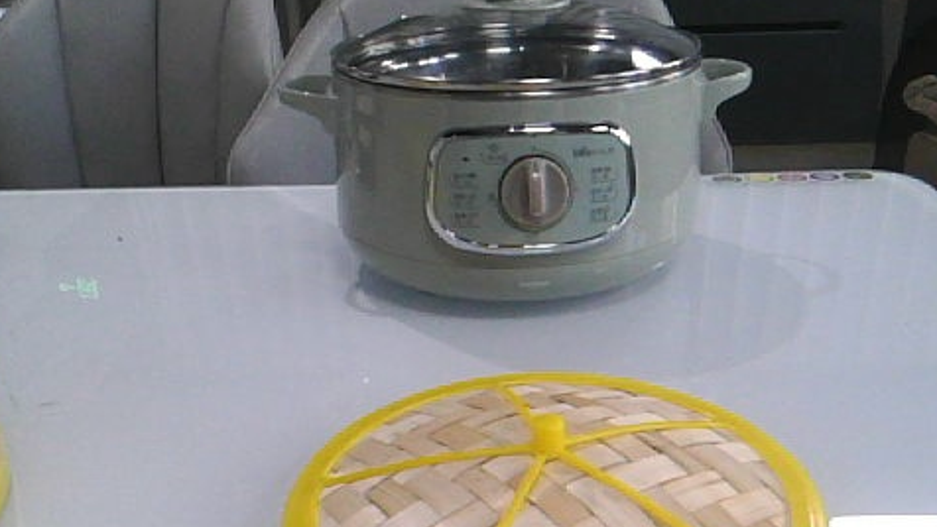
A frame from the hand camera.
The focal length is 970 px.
the electric pot at [514, 130] breadth: 10.2 inches
the electric pot at [514, 130] or the woven lid at [489, 484] in front: the woven lid
